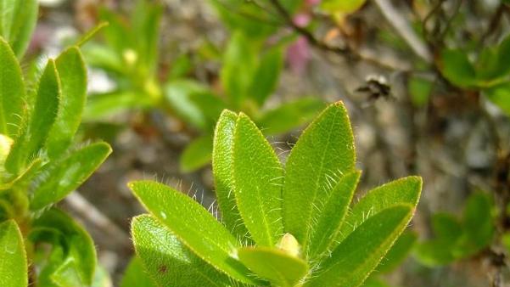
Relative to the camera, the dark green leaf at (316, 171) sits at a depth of 6 inches.
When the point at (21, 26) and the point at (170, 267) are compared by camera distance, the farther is the point at (21, 26).
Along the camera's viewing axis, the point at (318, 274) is 6 inches out.
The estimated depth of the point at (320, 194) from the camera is 6 inches.
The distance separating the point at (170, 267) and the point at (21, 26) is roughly 2 inches.
